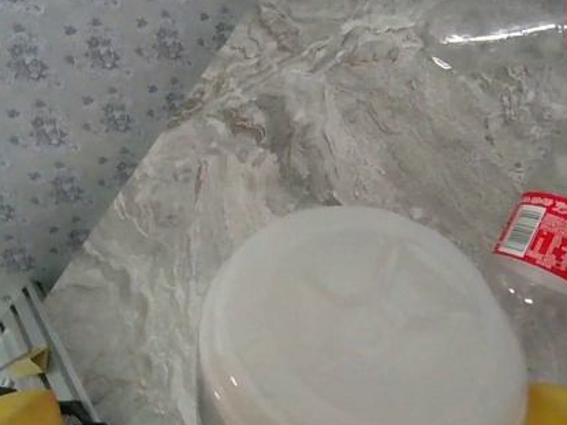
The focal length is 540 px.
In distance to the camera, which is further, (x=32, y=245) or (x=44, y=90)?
(x=32, y=245)

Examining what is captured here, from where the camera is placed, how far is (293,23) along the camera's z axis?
0.608m

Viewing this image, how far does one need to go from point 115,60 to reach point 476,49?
42.5cm

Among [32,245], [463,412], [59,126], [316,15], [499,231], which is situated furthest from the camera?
[32,245]

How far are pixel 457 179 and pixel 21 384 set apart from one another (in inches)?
22.23

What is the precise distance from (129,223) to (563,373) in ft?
1.596

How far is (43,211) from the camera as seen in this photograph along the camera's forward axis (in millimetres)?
691

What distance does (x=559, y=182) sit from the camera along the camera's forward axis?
333 millimetres

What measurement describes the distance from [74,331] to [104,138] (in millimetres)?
246

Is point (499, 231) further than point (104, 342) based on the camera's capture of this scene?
No

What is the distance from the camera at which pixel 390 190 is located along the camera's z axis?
0.460m

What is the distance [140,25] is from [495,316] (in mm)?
648

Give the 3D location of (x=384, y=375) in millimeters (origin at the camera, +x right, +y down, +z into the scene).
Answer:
(15, 24, 77)

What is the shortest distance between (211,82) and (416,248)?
595 millimetres

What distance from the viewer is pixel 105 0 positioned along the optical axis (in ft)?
2.002

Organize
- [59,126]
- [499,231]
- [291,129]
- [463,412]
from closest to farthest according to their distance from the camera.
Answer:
[463,412] < [499,231] < [291,129] < [59,126]

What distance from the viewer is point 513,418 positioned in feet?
0.256

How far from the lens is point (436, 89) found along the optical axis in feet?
1.544

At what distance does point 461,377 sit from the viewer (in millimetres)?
79

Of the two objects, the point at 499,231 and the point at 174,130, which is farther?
the point at 174,130

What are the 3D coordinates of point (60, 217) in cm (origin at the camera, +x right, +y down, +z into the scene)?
(-29.8, 0.7, 71.1)

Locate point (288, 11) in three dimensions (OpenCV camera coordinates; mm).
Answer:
(6, -234, 619)

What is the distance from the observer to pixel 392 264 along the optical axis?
9.0 cm
